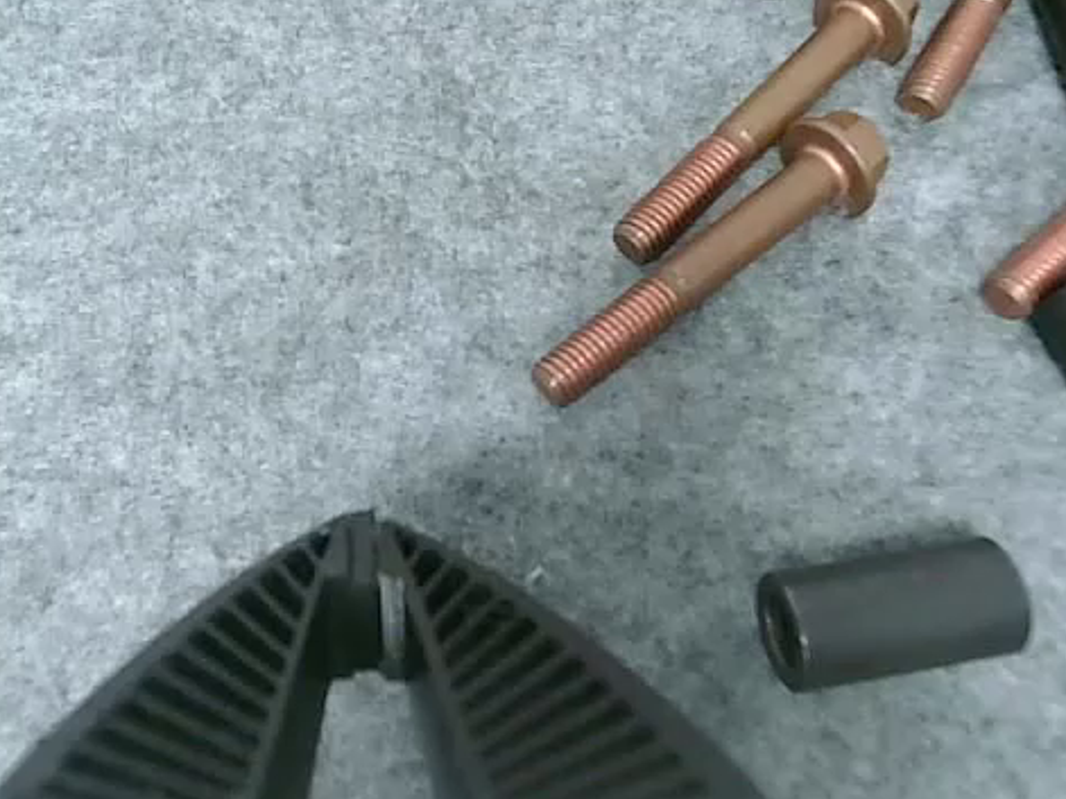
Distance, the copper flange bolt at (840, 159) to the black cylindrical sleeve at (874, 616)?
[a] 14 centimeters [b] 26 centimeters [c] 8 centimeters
c
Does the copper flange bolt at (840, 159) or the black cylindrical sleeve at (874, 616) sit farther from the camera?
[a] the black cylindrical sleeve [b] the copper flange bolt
b
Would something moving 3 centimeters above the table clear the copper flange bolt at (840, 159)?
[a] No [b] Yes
b
